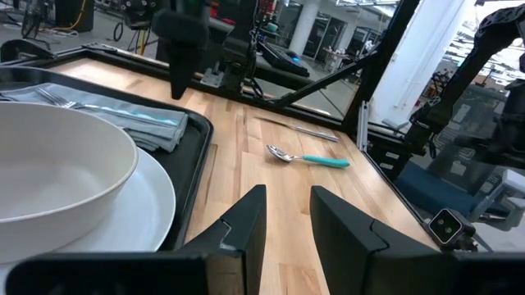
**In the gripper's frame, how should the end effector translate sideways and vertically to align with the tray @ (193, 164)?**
0.116 m left, 0.096 m down

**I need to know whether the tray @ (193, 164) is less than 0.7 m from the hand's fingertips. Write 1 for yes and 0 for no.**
1

